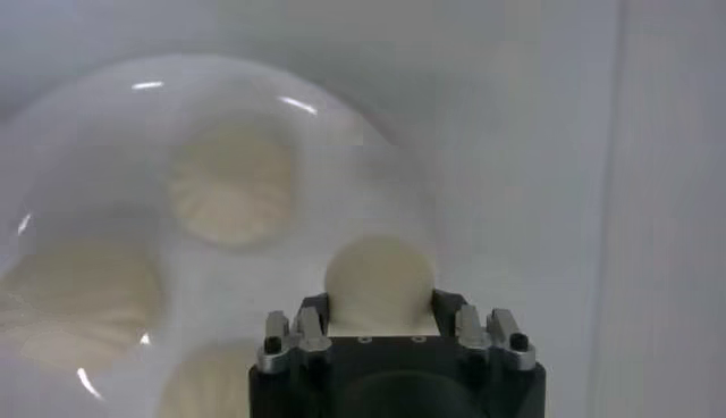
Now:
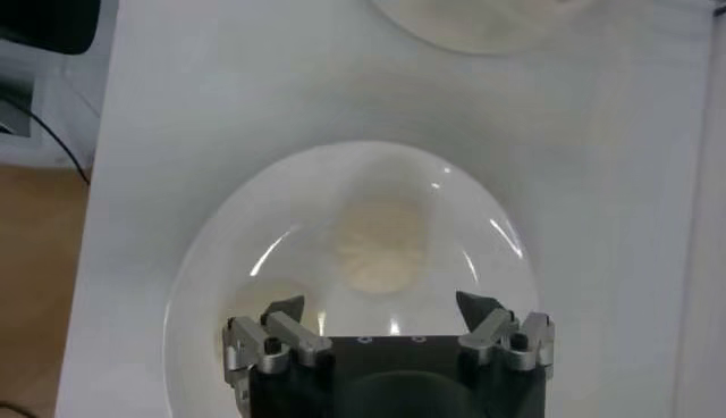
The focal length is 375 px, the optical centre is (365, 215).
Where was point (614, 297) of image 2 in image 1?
[523, 241]
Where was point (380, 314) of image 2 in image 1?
[241, 269]
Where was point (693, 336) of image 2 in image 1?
[607, 280]
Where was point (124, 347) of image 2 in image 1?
out of view
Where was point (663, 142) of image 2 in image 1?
[570, 71]
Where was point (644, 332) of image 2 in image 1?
[557, 278]
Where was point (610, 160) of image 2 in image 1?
[513, 90]
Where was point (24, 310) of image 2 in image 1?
out of view
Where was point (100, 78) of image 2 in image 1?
out of view
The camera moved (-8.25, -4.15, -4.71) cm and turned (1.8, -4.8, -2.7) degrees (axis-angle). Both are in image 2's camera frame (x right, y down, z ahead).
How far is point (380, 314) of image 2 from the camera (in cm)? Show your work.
Same point in image 1: (241, 269)
Lens distortion: small
Without the rotation = (241, 269) rotated by (-1.8, 4.8, 2.7) degrees = (272, 275)
Parallax in x = 272 − 380 = -108 px
Pixels from centre = 272 − 365 = -93 px
Depth = (focal length × move right − pixels from centre × move ahead) ÷ parallax = (375 × (-8.25) − (-93) × (-4.71)) ÷ (-108) = (-3093.75 − 438.03) ÷ (-108) = -3531.78 ÷ (-108) = 32.7 cm
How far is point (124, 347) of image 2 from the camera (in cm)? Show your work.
Same point in image 1: out of view, so can't triangulate
Depth ≈ 28.0 cm
